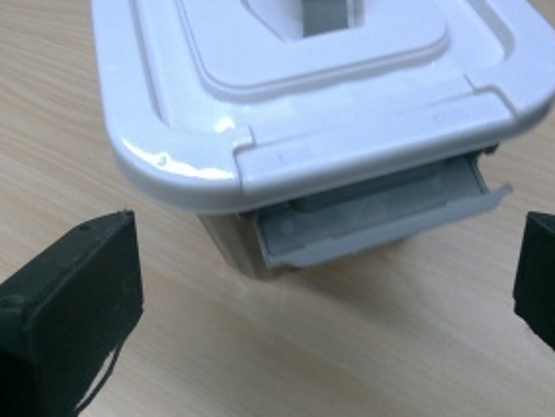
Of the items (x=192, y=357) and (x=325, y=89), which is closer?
(x=325, y=89)

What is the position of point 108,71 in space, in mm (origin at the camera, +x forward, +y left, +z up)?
(148, 59, 48)

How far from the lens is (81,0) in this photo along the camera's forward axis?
0.410m

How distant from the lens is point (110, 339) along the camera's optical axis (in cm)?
8.0

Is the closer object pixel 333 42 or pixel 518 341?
pixel 333 42

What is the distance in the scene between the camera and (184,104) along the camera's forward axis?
148mm

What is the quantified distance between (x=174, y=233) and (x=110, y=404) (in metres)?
0.100

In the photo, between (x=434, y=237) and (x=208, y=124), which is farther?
(x=434, y=237)

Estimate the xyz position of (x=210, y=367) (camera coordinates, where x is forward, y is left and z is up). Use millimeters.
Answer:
(229, 36, -84)

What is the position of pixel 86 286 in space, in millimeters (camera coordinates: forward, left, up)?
(72, 32, -13)

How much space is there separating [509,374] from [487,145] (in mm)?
143

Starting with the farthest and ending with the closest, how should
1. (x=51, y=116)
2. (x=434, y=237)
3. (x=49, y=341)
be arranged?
1. (x=51, y=116)
2. (x=434, y=237)
3. (x=49, y=341)

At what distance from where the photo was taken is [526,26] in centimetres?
15.1

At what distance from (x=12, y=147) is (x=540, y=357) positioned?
368mm

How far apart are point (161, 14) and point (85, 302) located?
0.453 ft

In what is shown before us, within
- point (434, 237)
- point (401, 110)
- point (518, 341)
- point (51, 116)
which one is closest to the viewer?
point (401, 110)

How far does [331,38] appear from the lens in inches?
6.16

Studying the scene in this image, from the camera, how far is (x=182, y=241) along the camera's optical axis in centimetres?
26.8

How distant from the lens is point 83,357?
7.2 cm

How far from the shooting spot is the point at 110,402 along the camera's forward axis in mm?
222

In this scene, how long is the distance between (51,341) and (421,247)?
0.228m

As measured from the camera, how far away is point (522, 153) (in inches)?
11.37

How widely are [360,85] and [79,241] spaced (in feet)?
0.362
